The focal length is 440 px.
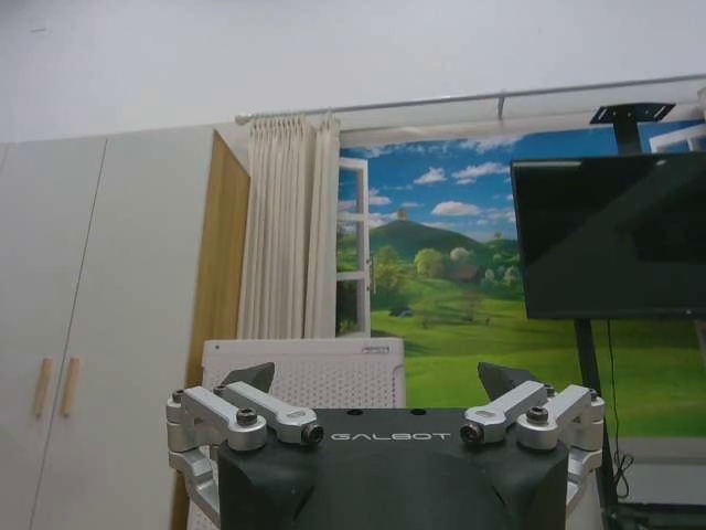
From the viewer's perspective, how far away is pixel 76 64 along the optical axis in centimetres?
229.4

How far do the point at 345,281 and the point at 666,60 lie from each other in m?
1.629

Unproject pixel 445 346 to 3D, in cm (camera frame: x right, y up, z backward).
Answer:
(34.0, -29.0, -162.1)

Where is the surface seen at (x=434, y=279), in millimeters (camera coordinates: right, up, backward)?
(313, -45, -1699)

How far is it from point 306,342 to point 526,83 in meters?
1.508

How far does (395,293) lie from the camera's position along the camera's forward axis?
1704 millimetres

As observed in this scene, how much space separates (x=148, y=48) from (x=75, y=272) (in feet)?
4.846

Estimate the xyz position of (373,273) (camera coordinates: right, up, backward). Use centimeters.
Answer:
(7.8, -1.9, -174.0)

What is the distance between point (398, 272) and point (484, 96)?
0.805m

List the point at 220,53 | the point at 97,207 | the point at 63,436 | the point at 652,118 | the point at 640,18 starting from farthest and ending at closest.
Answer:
the point at 220,53 → the point at 640,18 → the point at 652,118 → the point at 97,207 → the point at 63,436

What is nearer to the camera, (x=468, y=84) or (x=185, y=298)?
(x=185, y=298)

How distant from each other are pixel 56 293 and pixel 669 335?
2.050 m

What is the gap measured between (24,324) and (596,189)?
186.7cm

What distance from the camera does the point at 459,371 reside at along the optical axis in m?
1.588

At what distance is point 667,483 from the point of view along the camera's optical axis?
1.398 metres

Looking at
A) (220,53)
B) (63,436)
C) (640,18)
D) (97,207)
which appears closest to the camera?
(63,436)

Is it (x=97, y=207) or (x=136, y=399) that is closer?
(x=136, y=399)

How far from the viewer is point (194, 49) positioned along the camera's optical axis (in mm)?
2206

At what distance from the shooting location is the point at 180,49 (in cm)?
222.4

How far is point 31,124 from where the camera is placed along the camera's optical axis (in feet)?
7.285

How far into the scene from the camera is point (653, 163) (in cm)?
143.7

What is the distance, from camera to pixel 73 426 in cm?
121.2

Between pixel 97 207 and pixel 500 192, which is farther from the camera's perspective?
pixel 500 192
